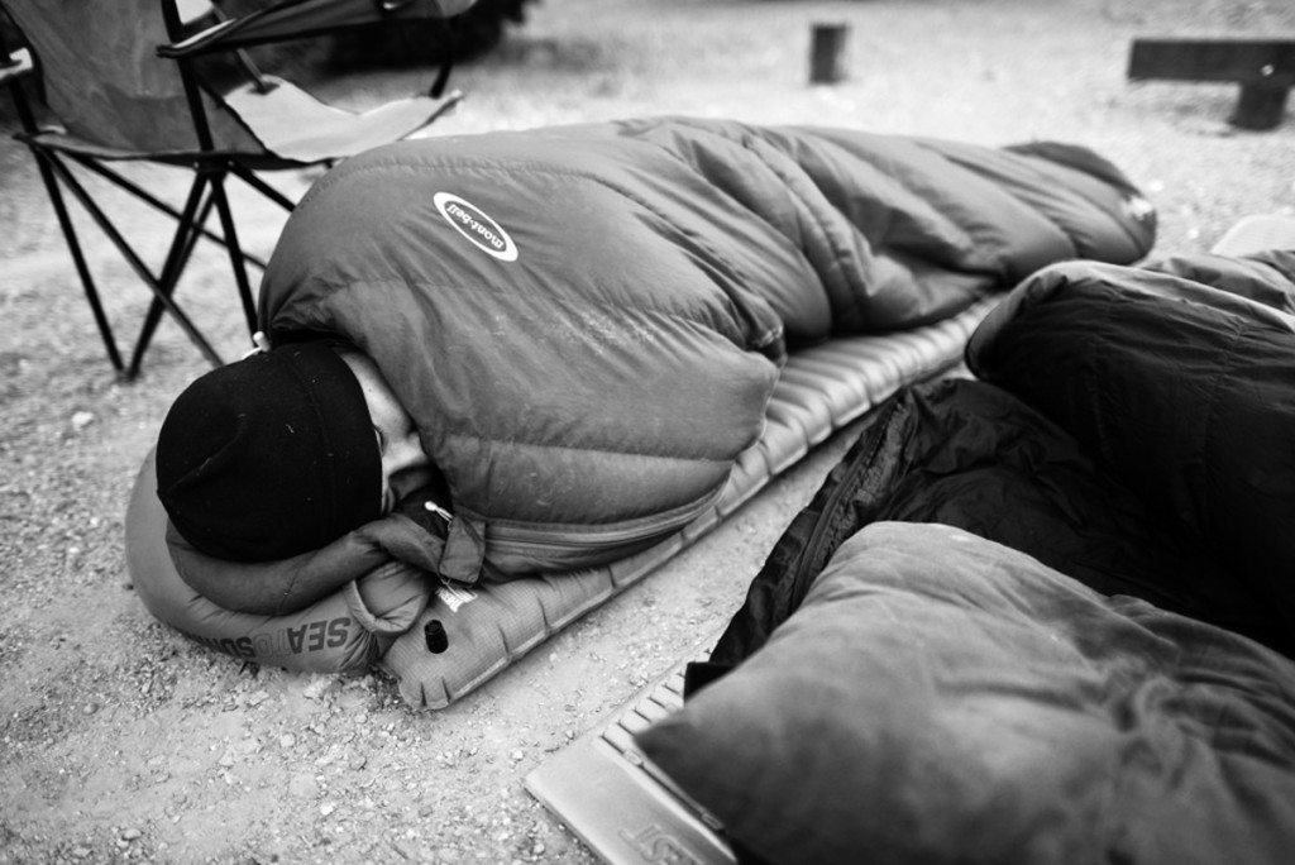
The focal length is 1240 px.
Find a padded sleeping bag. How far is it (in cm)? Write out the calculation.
Position in the image: (649, 300)
Edges: (273, 338), (1135, 196)
Size in the image = sqrt((1135 - 273)^2 + (338 - 196)^2) = 874 px
Physical size: about 103.8 cm
Distance from the camera = focal length * physical size / size in the image = 1240 * 103.8 / 874 = 147.3 cm
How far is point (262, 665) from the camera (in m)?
1.44
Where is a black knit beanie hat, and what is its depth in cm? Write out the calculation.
Position in the image: (271, 455)
Edges: (167, 512), (364, 401)
Size in the image = sqrt((364 - 167)^2 + (512 - 401)^2) = 226 px
Physical size: about 23.7 cm
Distance from the camera = focal length * physical size / size in the image = 1240 * 23.7 / 226 = 130.0 cm
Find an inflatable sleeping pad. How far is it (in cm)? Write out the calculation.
Position in the image: (521, 610)
Edges: (216, 649), (987, 306)
Size in the image = sqrt((987 - 216)^2 + (649 - 306)^2) = 844 px
Physical size: about 96.2 cm
Distance from the camera = focal length * physical size / size in the image = 1240 * 96.2 / 844 = 141.3 cm
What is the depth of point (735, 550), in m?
1.60
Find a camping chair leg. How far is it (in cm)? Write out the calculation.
Position in the image: (77, 257)
Edges: (34, 148), (119, 373)
Size in the image = sqrt((119 - 34)^2 + (373 - 148)^2) = 241 px
Physical size: about 37.0 cm
Distance from the camera = focal length * physical size / size in the image = 1240 * 37.0 / 241 = 190.4 cm
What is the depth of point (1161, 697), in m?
1.10
